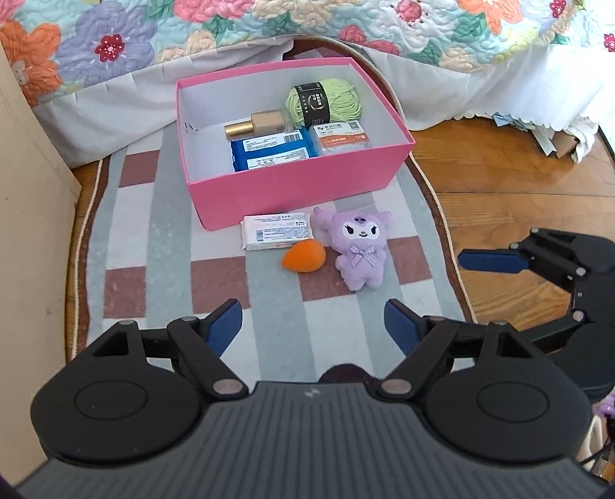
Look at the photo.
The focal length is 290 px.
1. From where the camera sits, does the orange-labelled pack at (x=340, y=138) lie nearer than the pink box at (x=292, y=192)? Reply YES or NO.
NO
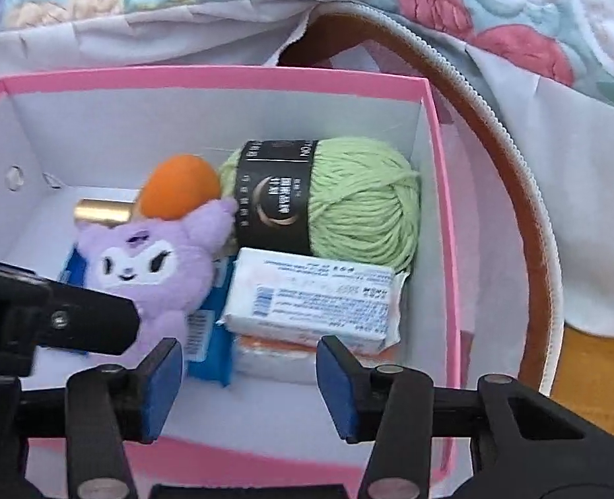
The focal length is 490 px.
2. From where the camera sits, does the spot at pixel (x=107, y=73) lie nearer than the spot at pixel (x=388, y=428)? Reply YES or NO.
NO
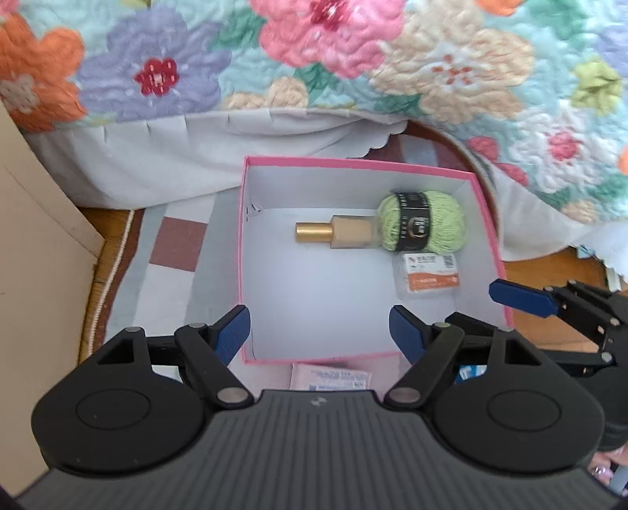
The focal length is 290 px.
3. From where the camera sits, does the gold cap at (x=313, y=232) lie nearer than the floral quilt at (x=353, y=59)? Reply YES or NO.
NO
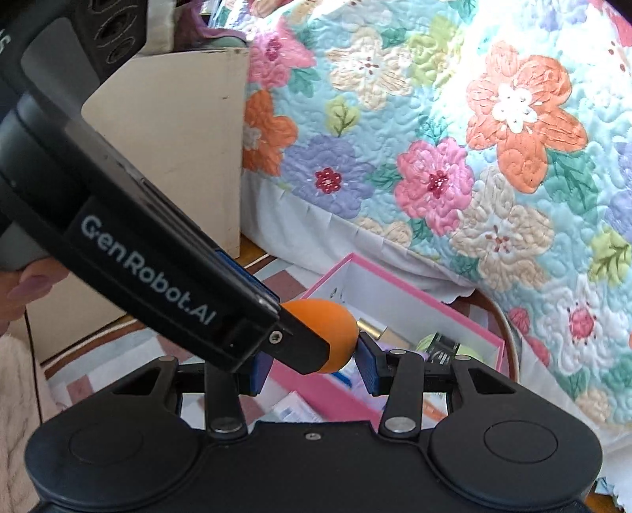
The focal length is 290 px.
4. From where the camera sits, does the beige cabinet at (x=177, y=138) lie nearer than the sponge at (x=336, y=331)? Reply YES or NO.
NO
